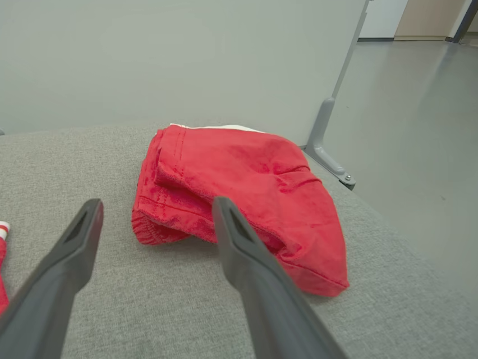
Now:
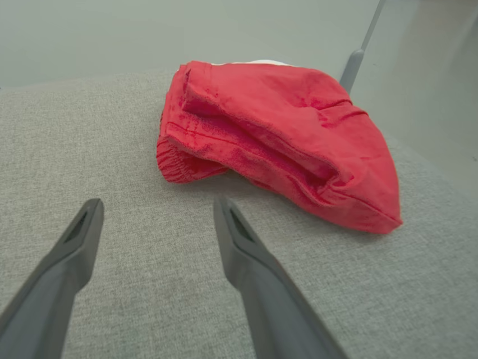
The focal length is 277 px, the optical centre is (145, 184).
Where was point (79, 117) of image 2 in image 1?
[65, 172]
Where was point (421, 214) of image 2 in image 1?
[370, 273]
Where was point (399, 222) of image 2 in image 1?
[346, 285]
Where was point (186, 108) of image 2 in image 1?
[157, 182]
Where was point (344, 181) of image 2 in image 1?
[292, 253]
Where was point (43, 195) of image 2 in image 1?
[26, 254]
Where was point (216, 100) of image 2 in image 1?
[181, 178]
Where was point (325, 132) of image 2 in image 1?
[280, 199]
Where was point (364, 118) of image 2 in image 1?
[318, 185]
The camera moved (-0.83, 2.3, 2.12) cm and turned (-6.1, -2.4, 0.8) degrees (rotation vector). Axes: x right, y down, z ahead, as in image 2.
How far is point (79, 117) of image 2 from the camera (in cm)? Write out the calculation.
Same point in image 1: (65, 172)
Lens distortion: small
With the camera's turn undone = (65, 172) rotated by (6.1, 2.4, -0.8) degrees = (76, 144)
Disparity in y = 144 − 117 = 27 px
Pixels from centre = 144 − 184 = -40 px
Depth = (focal length × move down − pixels from centre × move ahead) / disparity = (277 × 2.3 − (-40) × 2.12) / 27 = (637.1 − (-84.8)) / 27 = 721.9 / 27 = 26.7 cm
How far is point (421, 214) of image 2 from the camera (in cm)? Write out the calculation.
Same point in image 1: (370, 273)
Lens distortion: too large to triangulate
Depth ≈ 17.6 cm
